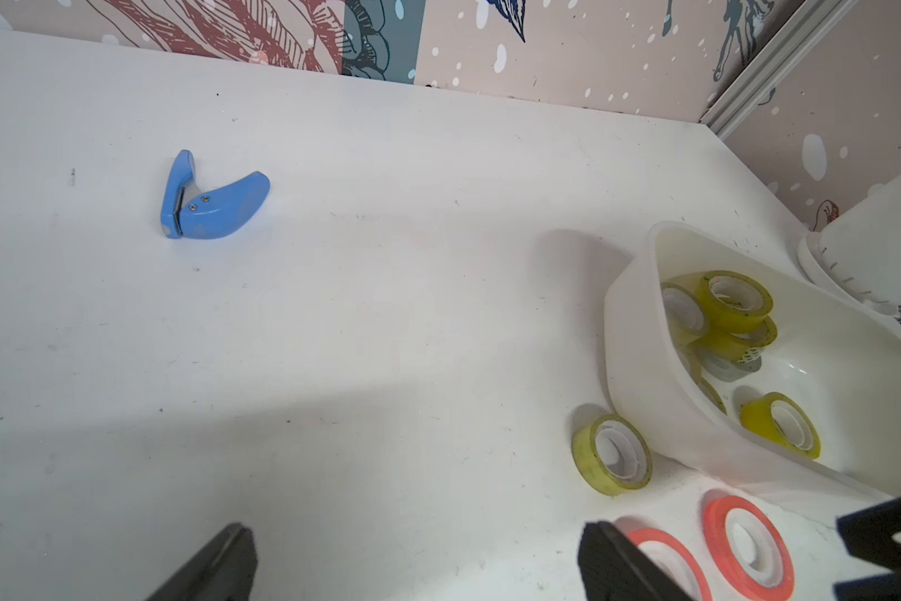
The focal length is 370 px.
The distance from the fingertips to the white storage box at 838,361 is 423 millimeters.
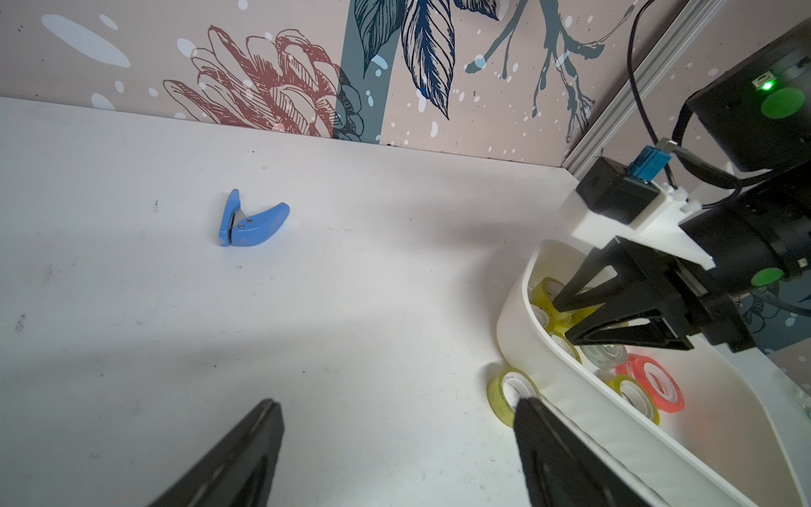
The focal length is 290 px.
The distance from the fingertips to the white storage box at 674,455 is 242 millimeters.
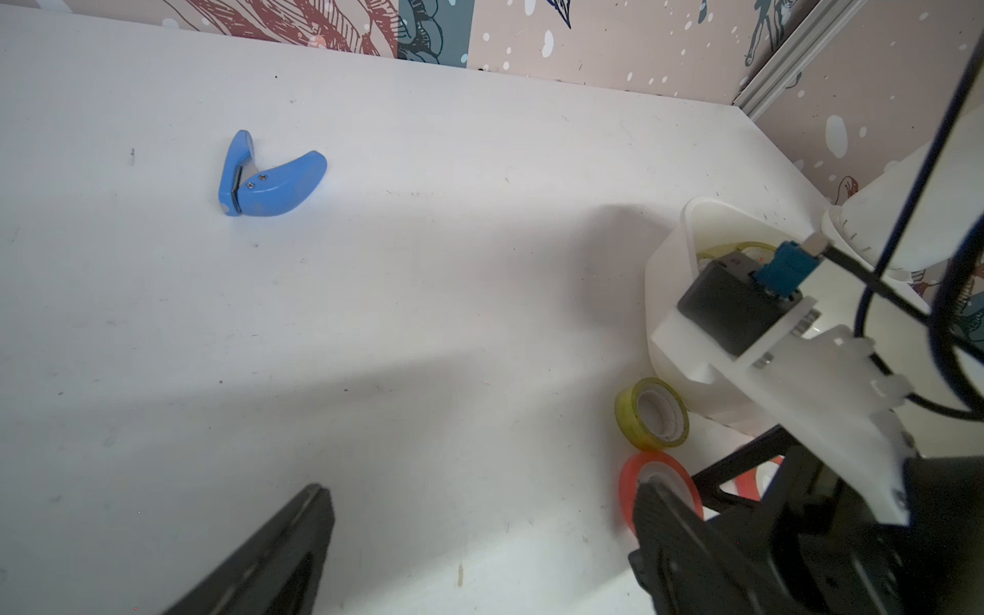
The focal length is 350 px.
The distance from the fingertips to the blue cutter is 210 millimeters.
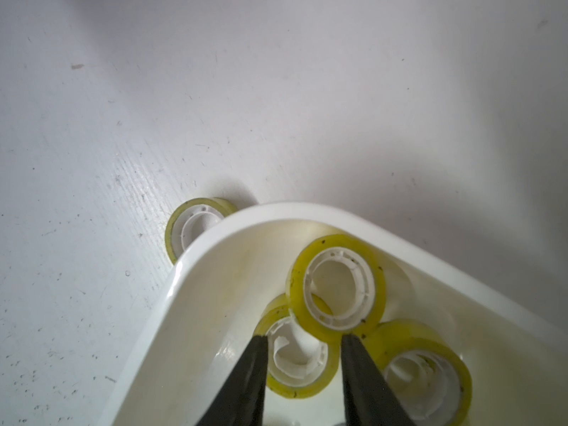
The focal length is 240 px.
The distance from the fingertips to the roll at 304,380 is 50 millimeters.
